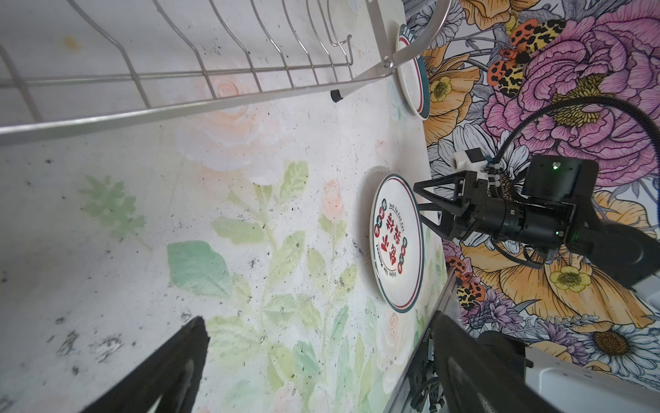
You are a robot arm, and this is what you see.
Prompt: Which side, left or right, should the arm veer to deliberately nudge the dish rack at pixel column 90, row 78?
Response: left

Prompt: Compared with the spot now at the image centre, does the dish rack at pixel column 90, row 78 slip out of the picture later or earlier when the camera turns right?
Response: earlier

